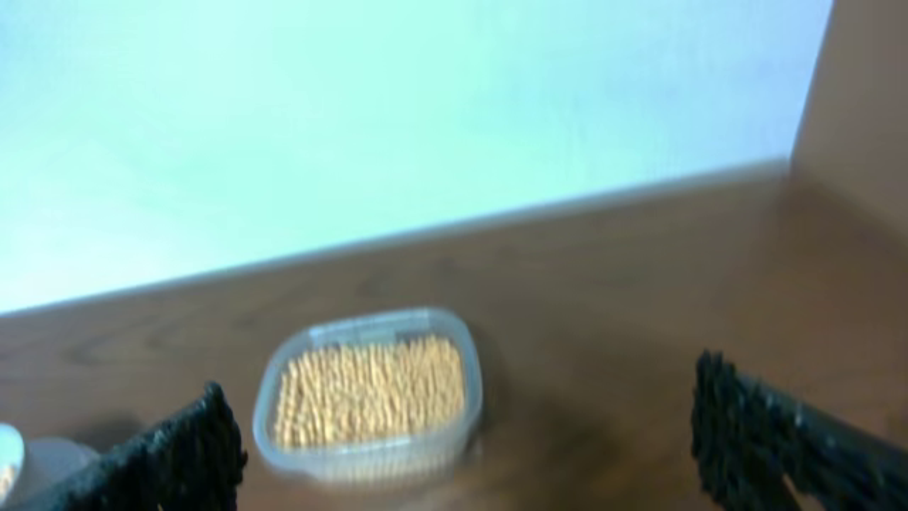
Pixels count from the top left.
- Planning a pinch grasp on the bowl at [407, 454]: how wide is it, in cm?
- About 15.8 cm, judging by the image.
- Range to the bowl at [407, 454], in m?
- Its depth is about 0.288 m.
